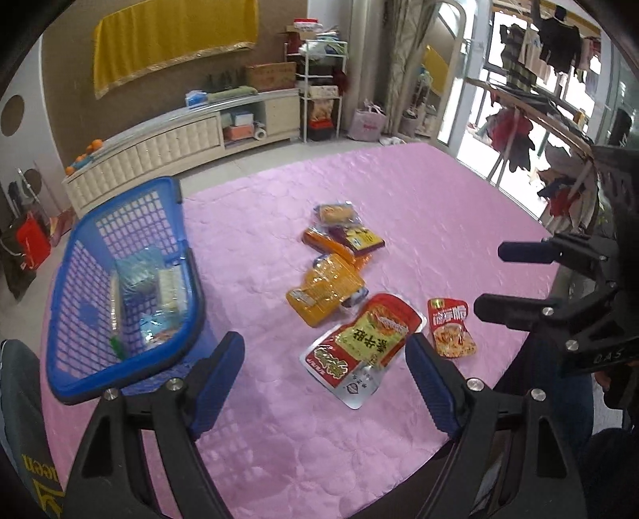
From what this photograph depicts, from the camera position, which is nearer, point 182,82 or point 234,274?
point 234,274

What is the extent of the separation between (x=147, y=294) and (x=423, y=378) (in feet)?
1.128

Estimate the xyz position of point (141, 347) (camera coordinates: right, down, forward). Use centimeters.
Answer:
(-23.1, 9.9, 23.6)

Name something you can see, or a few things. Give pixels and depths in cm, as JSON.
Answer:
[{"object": "orange stick pack", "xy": [330, 246], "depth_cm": 34.0}, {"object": "pink-covered desk", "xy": [439, 208], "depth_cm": 45.8}, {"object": "dark yellow-labelled packet", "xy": [360, 238], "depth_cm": 35.6}, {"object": "orange packet", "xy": [326, 290], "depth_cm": 29.5}, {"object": "small red packet", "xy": [451, 325], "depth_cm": 27.5}, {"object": "blue basket", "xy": [120, 280], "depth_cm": 24.6}]

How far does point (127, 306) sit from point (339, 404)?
0.312m

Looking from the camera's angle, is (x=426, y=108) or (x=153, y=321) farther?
(x=426, y=108)

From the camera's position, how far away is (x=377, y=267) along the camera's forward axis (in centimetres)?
34.5

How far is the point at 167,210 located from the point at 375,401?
1.164 feet

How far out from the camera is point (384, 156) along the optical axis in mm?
602

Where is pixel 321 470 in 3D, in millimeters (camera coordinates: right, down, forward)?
(-2, 193, 178)

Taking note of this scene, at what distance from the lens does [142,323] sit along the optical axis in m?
0.219

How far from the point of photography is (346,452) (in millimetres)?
191

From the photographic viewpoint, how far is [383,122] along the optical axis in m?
1.655

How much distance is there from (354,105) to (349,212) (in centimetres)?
170.4

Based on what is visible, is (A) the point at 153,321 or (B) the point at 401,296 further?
(B) the point at 401,296

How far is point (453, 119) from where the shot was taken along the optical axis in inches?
58.00

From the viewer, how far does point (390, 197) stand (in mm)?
467

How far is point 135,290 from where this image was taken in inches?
10.20
